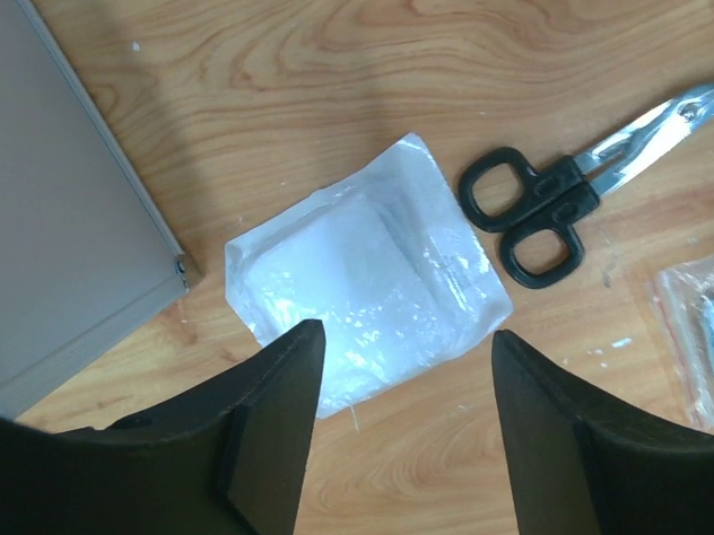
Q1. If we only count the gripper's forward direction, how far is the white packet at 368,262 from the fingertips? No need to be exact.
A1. 5 cm

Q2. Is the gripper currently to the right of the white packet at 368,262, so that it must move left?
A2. Yes

